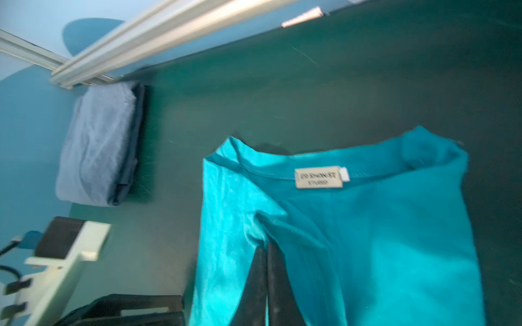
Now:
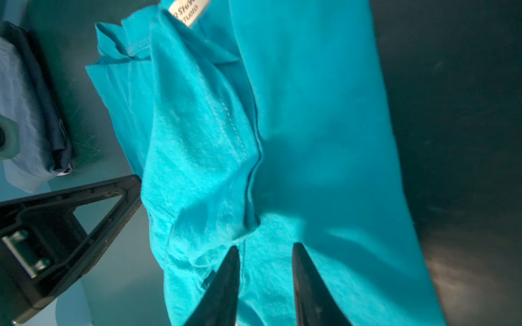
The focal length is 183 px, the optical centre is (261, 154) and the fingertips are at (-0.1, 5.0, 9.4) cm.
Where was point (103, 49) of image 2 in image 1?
[224, 153]
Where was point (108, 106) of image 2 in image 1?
[206, 194]
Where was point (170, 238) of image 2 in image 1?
out of view
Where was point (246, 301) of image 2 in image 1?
out of view
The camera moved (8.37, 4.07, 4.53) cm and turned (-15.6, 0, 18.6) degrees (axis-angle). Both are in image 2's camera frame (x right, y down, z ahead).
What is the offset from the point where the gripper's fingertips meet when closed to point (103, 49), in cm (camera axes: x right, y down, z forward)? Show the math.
In image 1: (224, 153)
Lens distortion: small
Corrected for the turn = (224, 153) rotated by (15.6, 0, -18.6) degrees = (216, 115)
Parallax in x = 216 − 103 = 113 px
Pixels from centre = 216 − 261 = -45 px
Depth = (focal length × move right − pixels from centre × move ahead) / parallax = (183 × 8.37 − (-45) × 4.53) / 113 = (1531.71 − (-203.85)) / 113 = 1735.56 / 113 = 15.4 cm
Right of the camera ≈ -13.4 cm
Down from the camera ≈ -8.4 cm
From the fingertips = (right, down, depth) − fingertips = (-13.4, -8.4, 15.4) − (-0.1, 5.0, 9.4) = (-13.3, -13.4, 6.0) cm
Between the fingers? no
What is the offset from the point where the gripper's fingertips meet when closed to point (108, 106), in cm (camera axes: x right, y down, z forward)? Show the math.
In image 1: (206, 194)
Lens distortion: small
Corrected for the turn = (206, 194) rotated by (15.6, 0, -18.6) degrees = (215, 159)
Parallax in x = 215 − 108 = 107 px
Pixels from centre = 215 − 261 = -46 px
Depth = (focal length × move right − pixels from centre × move ahead) / parallax = (183 × 8.37 − (-46) × 4.53) / 107 = (1531.71 − (-208.38)) / 107 = 1740.09 / 107 = 16.3 cm
Right of the camera ≈ -13.7 cm
Down from the camera ≈ -4.0 cm
From the fingertips = (right, down, depth) − fingertips = (-13.7, -4.0, 16.3) − (-0.1, 5.0, 9.4) = (-13.6, -9.0, 6.9) cm
Between the fingers? no
